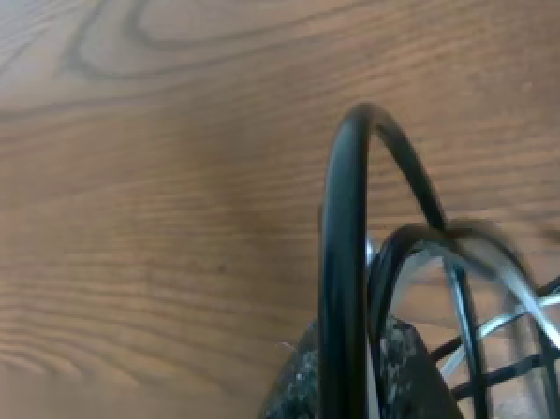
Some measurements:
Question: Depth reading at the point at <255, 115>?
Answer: About 35.1 centimeters

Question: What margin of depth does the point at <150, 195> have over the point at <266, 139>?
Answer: About 7.9 centimeters

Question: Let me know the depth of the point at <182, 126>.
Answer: About 40.0 centimeters

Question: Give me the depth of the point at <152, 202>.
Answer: About 42.4 centimeters

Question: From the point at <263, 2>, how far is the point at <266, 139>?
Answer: About 7.9 centimeters

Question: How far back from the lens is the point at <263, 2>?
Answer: About 34.6 centimeters

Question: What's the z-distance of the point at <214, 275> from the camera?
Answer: About 37.8 centimeters

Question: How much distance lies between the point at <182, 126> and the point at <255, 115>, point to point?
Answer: About 6.9 centimeters

